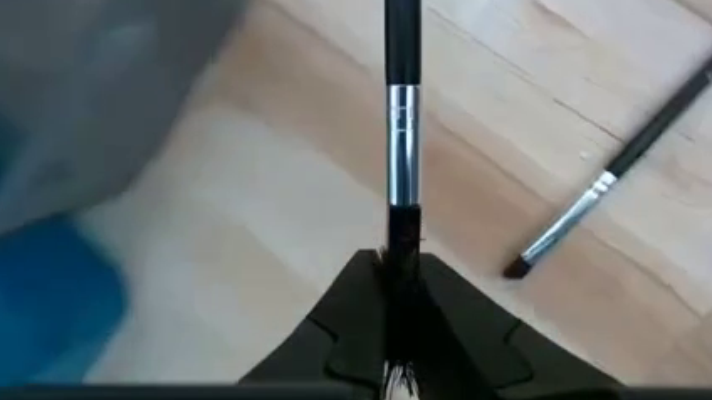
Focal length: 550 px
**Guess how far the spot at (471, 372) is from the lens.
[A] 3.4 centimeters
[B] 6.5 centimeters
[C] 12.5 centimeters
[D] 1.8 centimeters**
[B]

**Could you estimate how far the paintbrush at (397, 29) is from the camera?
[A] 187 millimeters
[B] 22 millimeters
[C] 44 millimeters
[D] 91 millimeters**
[D]

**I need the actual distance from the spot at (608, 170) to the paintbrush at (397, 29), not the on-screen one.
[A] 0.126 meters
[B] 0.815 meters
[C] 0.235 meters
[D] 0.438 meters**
[A]

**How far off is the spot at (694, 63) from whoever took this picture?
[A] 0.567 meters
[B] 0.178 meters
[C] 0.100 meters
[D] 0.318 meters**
[B]

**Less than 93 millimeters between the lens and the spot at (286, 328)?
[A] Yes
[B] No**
[B]

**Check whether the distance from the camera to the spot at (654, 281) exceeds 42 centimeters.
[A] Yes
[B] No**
[B]

